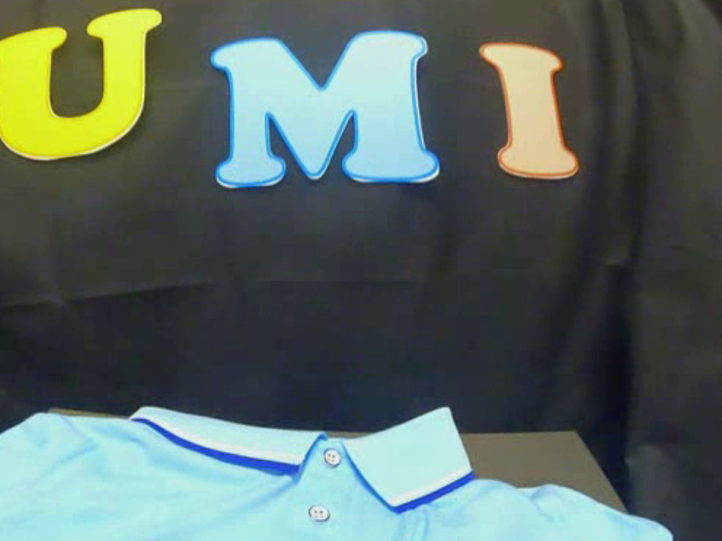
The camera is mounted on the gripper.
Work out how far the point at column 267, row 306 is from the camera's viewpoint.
77.7 cm.
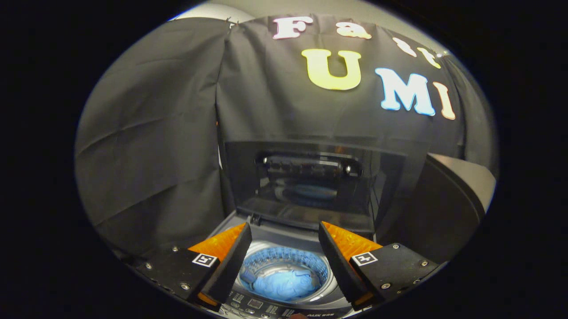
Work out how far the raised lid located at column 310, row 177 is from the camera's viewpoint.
26.2 cm.
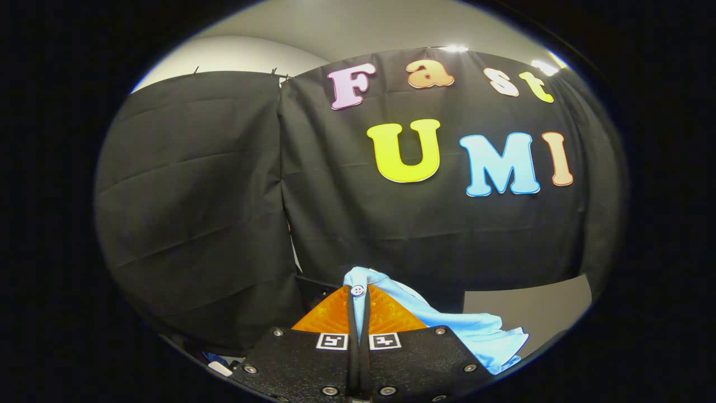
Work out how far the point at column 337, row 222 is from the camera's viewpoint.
88.3 cm.
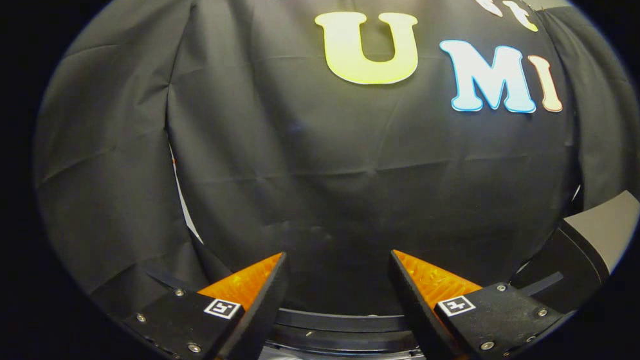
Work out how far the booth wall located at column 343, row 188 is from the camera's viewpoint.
60.1 cm.
